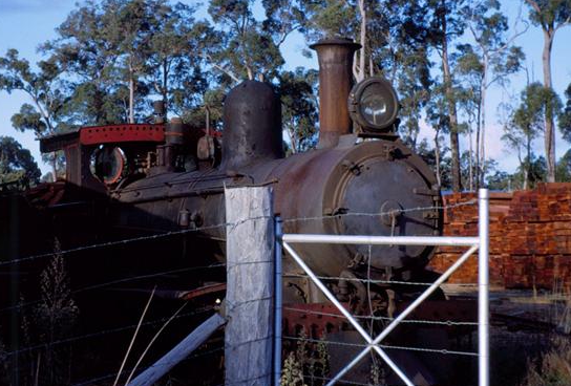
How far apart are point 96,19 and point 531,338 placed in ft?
96.9

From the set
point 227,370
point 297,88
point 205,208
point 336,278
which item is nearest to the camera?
point 227,370

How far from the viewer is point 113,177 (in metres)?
10.5

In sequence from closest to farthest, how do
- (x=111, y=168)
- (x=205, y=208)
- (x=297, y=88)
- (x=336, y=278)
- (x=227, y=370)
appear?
(x=227, y=370)
(x=336, y=278)
(x=205, y=208)
(x=111, y=168)
(x=297, y=88)

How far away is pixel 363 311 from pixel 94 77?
30469 mm

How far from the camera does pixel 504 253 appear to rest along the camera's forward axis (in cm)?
1757

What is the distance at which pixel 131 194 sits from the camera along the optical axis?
9847 millimetres

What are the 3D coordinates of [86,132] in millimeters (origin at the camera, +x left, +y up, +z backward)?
(2671, 812, -10062)

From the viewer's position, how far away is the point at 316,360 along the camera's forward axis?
5.52m

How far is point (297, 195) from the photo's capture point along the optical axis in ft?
23.1

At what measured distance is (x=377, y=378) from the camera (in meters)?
5.01

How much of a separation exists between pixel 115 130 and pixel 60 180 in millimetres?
1089

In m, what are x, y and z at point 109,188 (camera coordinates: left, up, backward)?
(2.42, 0.07, -10.34)

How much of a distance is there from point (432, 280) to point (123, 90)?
2797cm

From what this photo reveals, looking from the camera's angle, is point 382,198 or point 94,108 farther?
point 94,108

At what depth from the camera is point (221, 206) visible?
25.8ft

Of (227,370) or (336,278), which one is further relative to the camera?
(336,278)

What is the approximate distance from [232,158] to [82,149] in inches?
102

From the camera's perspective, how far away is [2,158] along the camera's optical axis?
2085 inches

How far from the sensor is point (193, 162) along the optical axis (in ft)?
33.2

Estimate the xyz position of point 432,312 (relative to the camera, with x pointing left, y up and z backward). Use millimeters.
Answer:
(-1201, -973, -6280)

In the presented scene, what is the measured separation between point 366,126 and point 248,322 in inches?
113

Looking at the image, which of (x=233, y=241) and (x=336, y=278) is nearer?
(x=233, y=241)
